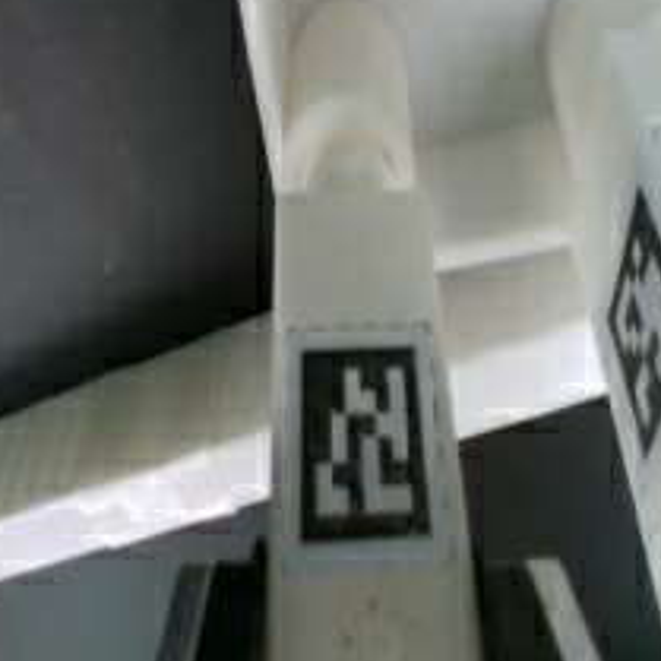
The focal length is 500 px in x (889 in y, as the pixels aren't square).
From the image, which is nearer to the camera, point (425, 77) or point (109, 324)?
point (425, 77)

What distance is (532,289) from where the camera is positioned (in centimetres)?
14.1

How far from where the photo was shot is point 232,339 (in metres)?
0.18

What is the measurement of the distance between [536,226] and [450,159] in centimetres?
2.8

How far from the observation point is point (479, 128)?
0.14 m

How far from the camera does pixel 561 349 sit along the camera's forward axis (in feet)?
0.46

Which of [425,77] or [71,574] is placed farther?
[71,574]

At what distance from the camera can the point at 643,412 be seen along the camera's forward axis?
0.09m

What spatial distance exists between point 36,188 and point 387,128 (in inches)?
4.65

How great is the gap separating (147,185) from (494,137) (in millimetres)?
106

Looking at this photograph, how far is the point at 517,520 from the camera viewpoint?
0.23 metres

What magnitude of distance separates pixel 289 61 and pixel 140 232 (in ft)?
0.22

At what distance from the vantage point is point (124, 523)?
0.18 metres

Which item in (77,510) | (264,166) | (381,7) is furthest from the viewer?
(77,510)

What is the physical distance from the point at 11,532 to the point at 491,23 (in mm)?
189

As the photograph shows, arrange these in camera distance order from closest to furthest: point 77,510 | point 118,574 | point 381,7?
point 381,7, point 77,510, point 118,574

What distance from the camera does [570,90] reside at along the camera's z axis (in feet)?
0.39

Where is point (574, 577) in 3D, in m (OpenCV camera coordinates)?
(0.124, 0.070, 0.253)

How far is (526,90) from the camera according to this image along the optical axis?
13.9 cm

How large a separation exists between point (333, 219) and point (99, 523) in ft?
0.44

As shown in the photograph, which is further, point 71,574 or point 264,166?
point 71,574

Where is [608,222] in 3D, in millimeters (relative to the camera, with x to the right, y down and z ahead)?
(58, -13, 104)

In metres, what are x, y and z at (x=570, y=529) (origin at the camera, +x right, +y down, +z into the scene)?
(0.113, 0.053, 0.235)
